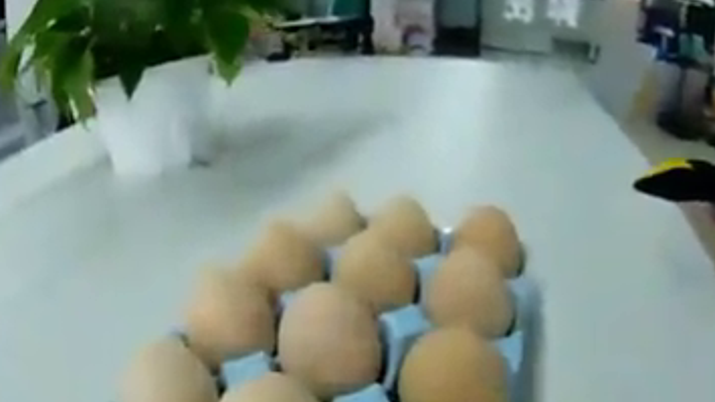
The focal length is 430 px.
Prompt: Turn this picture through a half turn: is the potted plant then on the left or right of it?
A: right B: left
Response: A

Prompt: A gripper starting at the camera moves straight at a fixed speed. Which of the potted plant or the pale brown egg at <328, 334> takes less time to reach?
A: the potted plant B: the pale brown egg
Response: B

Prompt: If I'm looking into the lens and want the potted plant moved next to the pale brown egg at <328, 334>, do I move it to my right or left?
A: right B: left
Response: B

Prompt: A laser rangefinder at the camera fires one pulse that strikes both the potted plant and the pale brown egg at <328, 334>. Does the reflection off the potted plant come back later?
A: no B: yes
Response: B

